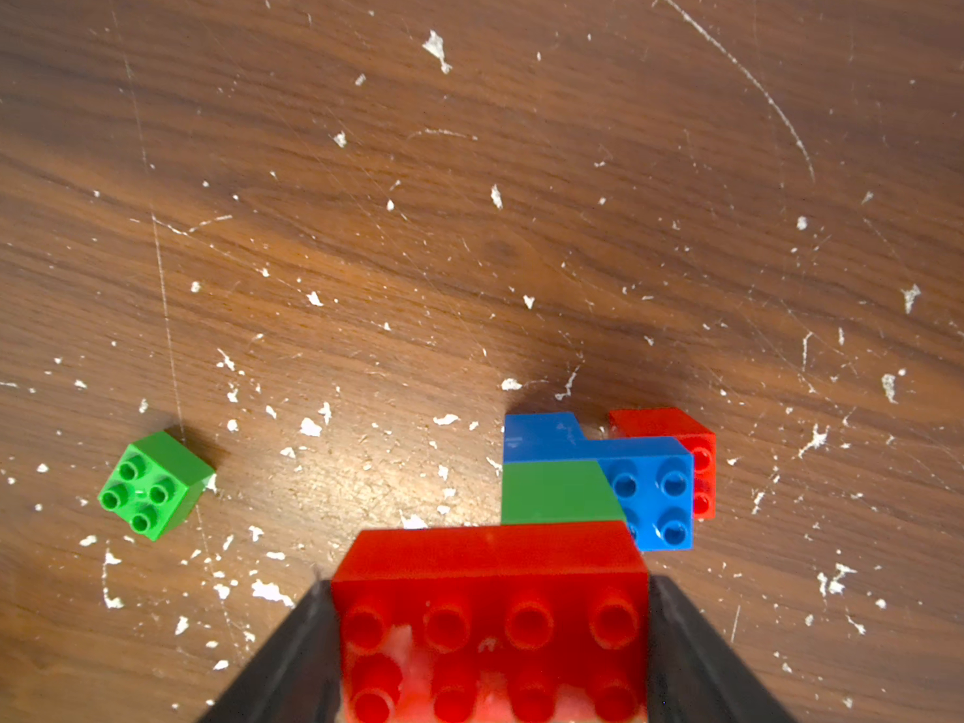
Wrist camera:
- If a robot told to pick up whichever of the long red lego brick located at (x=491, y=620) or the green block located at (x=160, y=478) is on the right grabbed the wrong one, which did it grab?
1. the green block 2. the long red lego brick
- 1. the green block
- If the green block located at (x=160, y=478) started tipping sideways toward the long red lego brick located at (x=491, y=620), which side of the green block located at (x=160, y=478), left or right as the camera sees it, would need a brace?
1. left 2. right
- 2. right
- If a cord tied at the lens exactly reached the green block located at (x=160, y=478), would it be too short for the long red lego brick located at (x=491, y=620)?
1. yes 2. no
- 2. no
